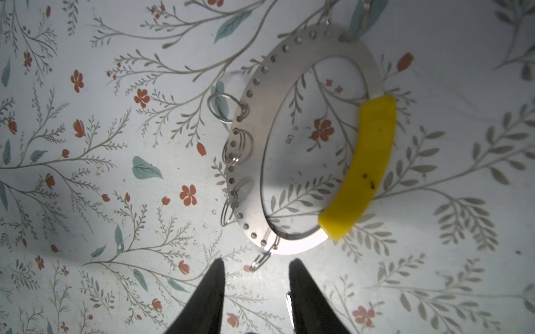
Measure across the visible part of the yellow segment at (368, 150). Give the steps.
Physical size: about 8.2 cm
Edges: (334, 240), (389, 95)
Size in the image = sqrt((389 - 334)^2 + (240 - 95)^2) = 155 px
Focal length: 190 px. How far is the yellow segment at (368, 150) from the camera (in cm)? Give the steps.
Distance from the camera = focal length * physical size / size in the image = 190 * 8.2 / 155 = 10.1 cm
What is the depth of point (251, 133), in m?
0.13
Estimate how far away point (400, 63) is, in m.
0.10
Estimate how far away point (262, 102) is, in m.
0.12
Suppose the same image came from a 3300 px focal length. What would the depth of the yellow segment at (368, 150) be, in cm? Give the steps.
Distance from the camera = focal length * physical size / size in the image = 3300 * 8.2 / 155 = 174.6 cm
